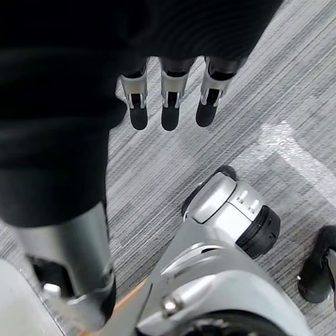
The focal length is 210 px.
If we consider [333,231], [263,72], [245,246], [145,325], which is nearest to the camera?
[145,325]

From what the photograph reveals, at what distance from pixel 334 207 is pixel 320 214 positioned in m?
0.04

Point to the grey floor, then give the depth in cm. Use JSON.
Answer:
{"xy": [328, 105], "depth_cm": 57.8}

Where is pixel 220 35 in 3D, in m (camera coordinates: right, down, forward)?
(0.015, -0.039, 0.064)

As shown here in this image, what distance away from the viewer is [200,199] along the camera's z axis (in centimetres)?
27.0

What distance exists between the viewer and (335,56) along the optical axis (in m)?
0.58

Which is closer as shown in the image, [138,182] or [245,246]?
[245,246]

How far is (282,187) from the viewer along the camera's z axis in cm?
58.4

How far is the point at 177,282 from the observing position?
0.14 m

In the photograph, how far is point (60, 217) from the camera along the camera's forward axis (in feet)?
0.18

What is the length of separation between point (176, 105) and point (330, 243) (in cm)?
55.9

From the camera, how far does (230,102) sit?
2.043 feet

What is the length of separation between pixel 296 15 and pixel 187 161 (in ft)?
1.60

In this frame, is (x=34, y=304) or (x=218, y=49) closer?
(x=218, y=49)

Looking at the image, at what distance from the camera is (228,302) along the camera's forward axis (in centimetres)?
11.7

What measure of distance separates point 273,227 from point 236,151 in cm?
37.6

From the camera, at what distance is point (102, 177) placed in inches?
2.46

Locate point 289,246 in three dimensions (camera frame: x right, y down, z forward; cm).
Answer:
(31.9, 20.7, 57.2)
